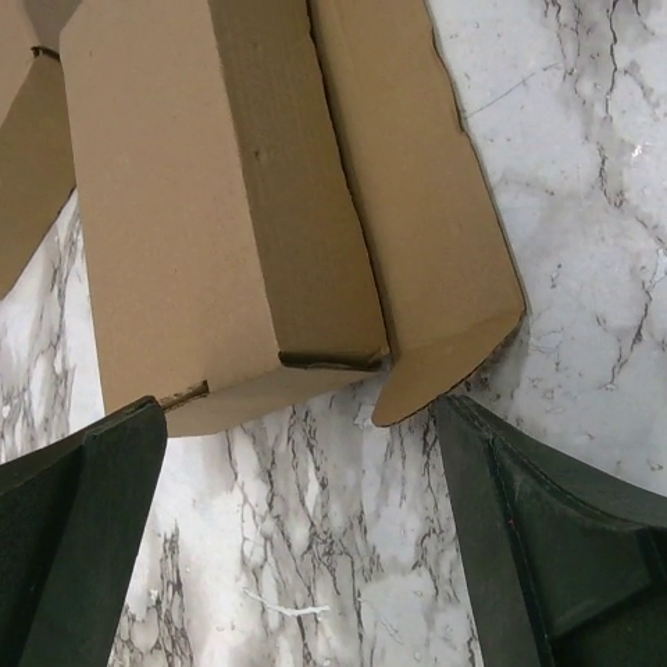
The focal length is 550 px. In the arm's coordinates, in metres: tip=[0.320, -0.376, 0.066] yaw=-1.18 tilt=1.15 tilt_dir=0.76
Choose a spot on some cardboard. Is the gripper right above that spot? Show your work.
Cardboard: pixel (234, 298)
Spot straight below the gripper: (377, 409)
Gap right in the picture ≈ -0.017 m
Gap up in the picture ≈ 0.032 m
Picture right, in the arm's axes = (cos(yaw), sin(yaw)) = (cos(-1.18), sin(-1.18)) = (0.381, -0.925)
Picture up, in the arm's axes = (-sin(yaw), cos(yaw)) = (0.925, 0.381)
Move = gap right * picture right + gap up * picture up = -0.017 * (0.381, -0.925) + 0.032 * (0.925, 0.381) = (0.023, 0.028) m
New position = tip + move = (0.320, -0.376) + (0.023, 0.028) = (0.343, -0.348) m
Distance to move = sqrt(0.023^2 + 0.028^2) = 0.036 m
Lined up (within 0.02 m)? 0.036 >= 0.02, so no
